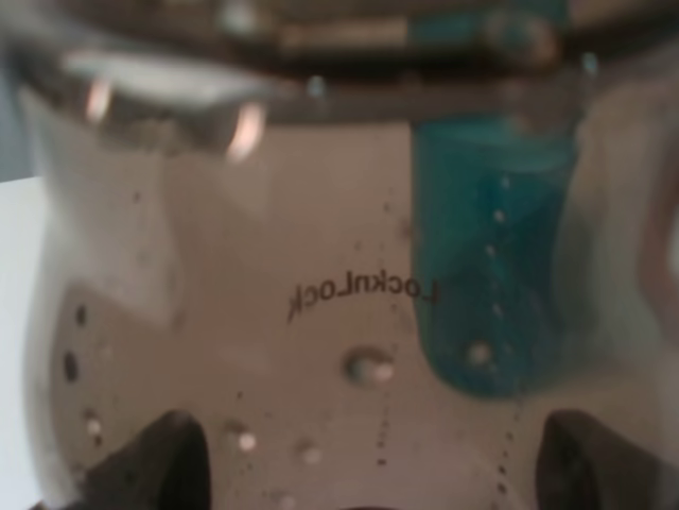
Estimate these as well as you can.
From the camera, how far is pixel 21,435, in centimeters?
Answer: 23.8 cm.
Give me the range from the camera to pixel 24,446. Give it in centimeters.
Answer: 23.5 cm.
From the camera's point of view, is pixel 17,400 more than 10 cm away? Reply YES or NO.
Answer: YES.
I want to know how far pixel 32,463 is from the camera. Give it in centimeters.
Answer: 23.0 cm.
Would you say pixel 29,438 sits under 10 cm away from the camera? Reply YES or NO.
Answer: NO.
